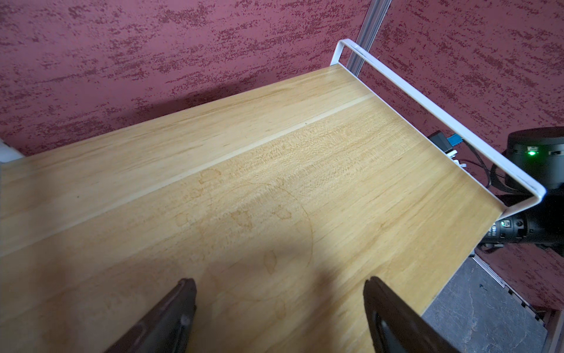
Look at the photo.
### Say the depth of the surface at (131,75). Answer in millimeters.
290 millimeters or so.

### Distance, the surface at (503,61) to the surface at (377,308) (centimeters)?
54.1 centimeters

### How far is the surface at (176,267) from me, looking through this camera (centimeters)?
The camera is 10.5 centimeters from the surface at (176,267).

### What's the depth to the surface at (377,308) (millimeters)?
It's 83 millimeters away.

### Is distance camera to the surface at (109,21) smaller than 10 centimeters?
No

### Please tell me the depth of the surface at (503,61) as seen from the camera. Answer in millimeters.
Looks like 372 millimeters.

